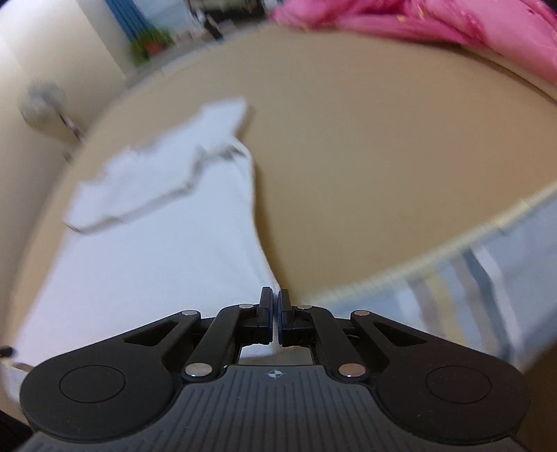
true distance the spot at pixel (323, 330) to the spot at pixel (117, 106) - 5.7 feet
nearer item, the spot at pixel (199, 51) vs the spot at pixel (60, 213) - the spot at pixel (60, 213)
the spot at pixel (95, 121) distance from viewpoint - 5.7 feet
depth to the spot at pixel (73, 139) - 5.5 feet
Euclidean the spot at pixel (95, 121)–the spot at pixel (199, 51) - 3.6 feet
